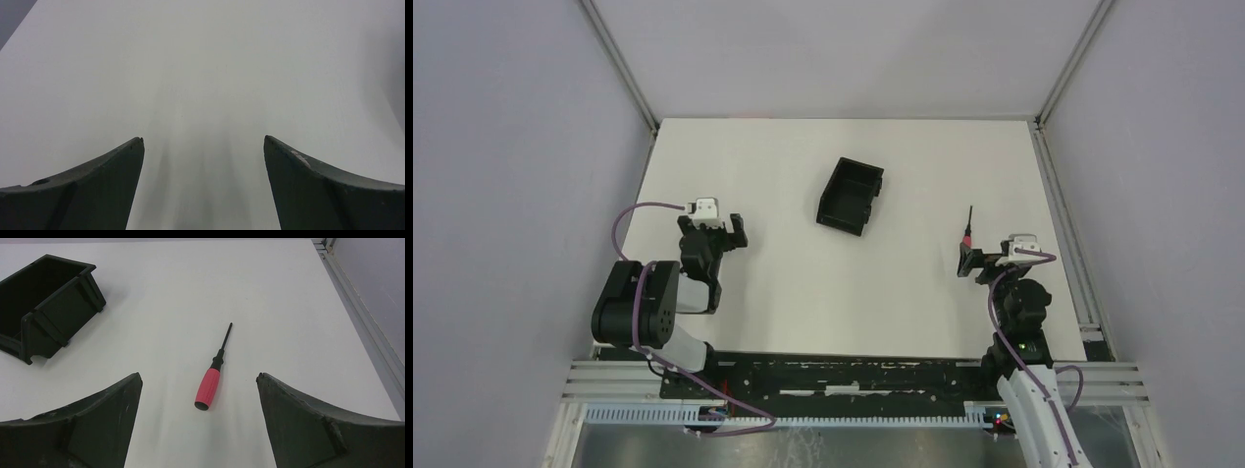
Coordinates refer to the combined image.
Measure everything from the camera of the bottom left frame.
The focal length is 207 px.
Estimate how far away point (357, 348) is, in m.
0.319
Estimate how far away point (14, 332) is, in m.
0.358
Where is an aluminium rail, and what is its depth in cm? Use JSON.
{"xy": [363, 324], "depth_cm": 35.9}
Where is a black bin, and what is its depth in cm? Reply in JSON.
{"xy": [45, 305], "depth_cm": 28.8}
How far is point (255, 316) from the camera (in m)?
0.367
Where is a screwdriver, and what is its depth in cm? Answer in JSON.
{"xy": [208, 387], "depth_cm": 26.4}
